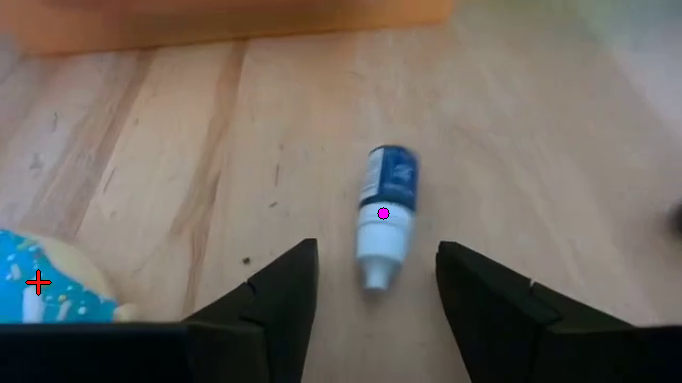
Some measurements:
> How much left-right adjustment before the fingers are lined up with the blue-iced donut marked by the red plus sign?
8.2cm to the left
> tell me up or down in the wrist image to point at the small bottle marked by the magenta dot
up
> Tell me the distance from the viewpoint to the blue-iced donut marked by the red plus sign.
8.0cm
